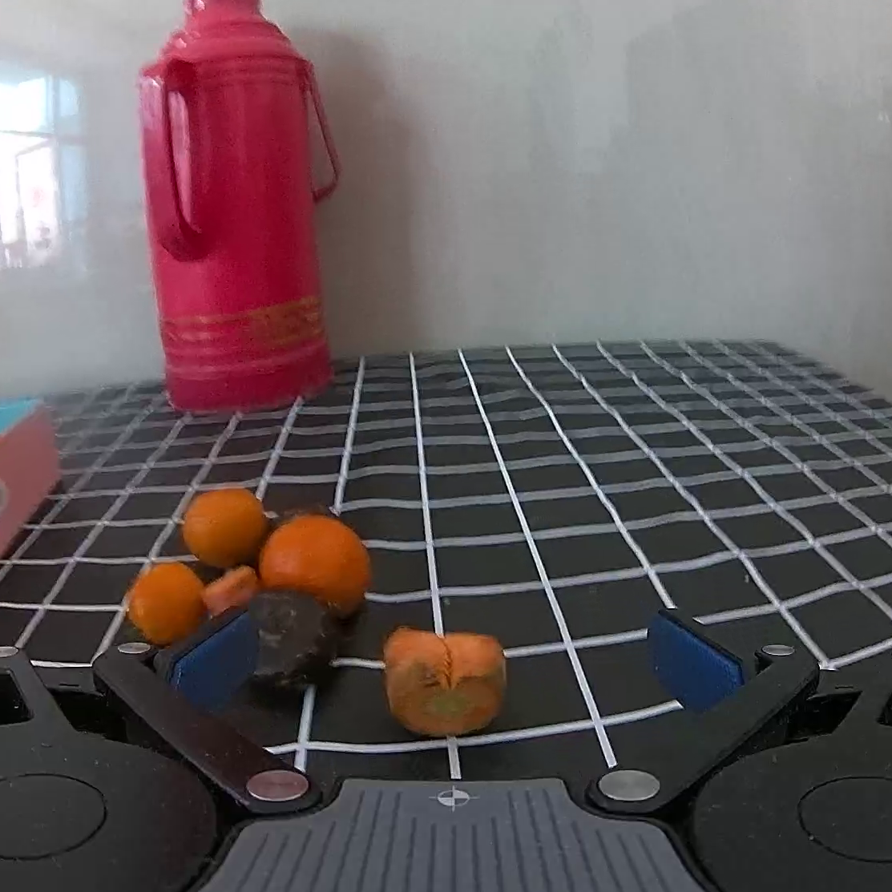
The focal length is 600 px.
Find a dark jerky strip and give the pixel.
This image doesn't seem to have a dark jerky strip in it.

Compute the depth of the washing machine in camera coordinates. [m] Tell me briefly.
I don't see a washing machine.

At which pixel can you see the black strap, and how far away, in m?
This photo doesn't show any black strap.

